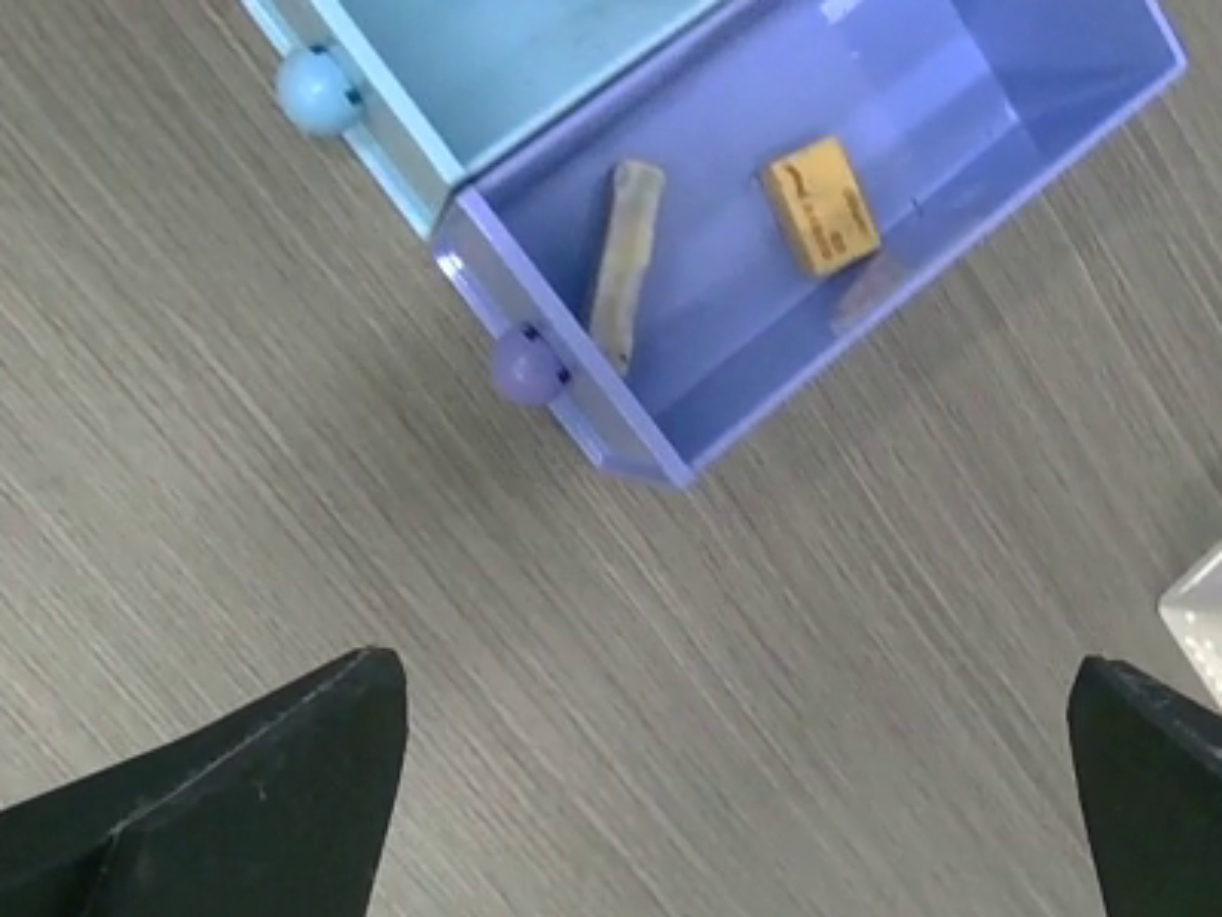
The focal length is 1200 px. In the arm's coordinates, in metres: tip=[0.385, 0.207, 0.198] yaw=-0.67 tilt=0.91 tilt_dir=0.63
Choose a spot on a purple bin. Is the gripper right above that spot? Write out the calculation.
Purple bin: pixel (1009, 62)
Where the gripper would land: (525, 594)
Offset right in the picture ~ 0.133 m
Offset up in the picture ~ 0.151 m
Picture right, in the arm's axes = (cos(yaw), sin(yaw)) = (cos(-0.67), sin(-0.67)) = (0.784, -0.621)
Picture up, in the arm's axes = (-sin(yaw), cos(yaw)) = (0.621, 0.784)
Move = offset right * picture right + offset up * picture up = 0.133 * (0.784, -0.621) + 0.151 * (0.621, 0.784) = (0.198, 0.036) m
Target = tip + move = (0.385, 0.207) + (0.198, 0.036) = (0.583, 0.243) m
Length of the move = sqrt(0.198**2 + 0.036**2) = 0.201 m
Lined up (within 0.02 m)? 0.201 >= 0.02, so no
